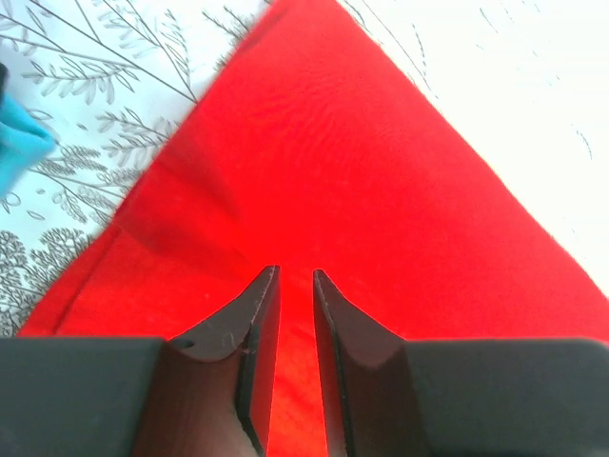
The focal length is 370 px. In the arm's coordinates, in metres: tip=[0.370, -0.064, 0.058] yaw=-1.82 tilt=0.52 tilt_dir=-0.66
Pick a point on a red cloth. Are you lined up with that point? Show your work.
Red cloth: pixel (352, 181)
Spot straight below the gripper: (274, 233)
Gap right in the image ≈ 0.039 m
Gap up in the image ≈ 0.024 m
Image right, in the arm's axes = (cos(yaw), sin(yaw)) = (cos(-1.82), sin(-1.82)) = (-0.247, -0.969)
Image up, in the arm's axes = (-sin(yaw), cos(yaw)) = (0.969, -0.247)
Move = gap right * image right + gap up * image up = 0.039 * (-0.247, -0.969) + 0.024 * (0.969, -0.247) = (0.014, -0.044) m
New position = tip + move = (0.370, -0.064) + (0.014, -0.044) = (0.384, -0.108) m
Distance to move = sqrt(0.014^2 + (-0.044)^2) = 0.046 m
Lined up (within 0.02 m)? 0.046 >= 0.02, so no
